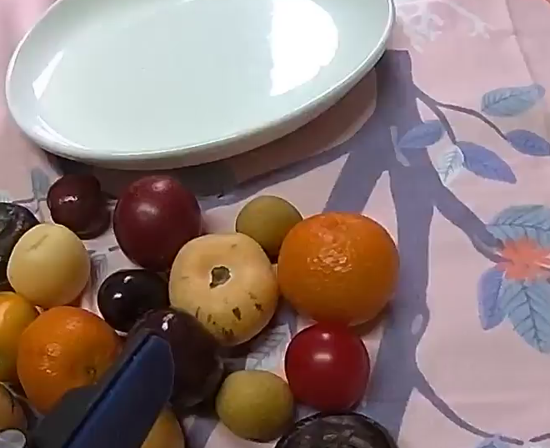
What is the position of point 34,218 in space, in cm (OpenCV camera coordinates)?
(-12.6, -0.1, 24.5)

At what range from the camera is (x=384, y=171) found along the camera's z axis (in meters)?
0.251

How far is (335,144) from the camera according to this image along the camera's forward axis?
26.7 cm

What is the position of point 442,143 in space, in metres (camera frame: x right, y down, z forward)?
(0.088, -0.043, 0.257)

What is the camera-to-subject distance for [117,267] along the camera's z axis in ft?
0.771

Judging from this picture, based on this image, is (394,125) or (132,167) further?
(394,125)

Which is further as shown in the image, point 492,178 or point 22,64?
point 22,64

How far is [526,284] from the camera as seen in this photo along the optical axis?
0.198 meters

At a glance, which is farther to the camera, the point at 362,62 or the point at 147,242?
the point at 362,62

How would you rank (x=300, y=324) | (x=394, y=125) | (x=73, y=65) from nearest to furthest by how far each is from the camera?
(x=300, y=324) → (x=394, y=125) → (x=73, y=65)

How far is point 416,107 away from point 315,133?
0.197 feet

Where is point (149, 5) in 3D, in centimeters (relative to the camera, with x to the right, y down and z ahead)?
(-10.5, -16.6, 36.9)

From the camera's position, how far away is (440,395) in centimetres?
18.0

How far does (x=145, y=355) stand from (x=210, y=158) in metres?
0.150

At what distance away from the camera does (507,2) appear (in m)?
0.332

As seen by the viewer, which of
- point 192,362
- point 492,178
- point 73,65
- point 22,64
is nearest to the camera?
point 192,362

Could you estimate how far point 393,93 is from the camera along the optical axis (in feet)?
0.938

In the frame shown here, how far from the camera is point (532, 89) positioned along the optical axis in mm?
267

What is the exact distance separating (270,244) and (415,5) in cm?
23.4

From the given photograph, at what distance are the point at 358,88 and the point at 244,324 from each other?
16.9cm

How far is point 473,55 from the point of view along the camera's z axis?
0.298 meters

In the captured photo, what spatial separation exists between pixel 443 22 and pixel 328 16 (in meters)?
0.081

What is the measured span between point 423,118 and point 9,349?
9.24 inches
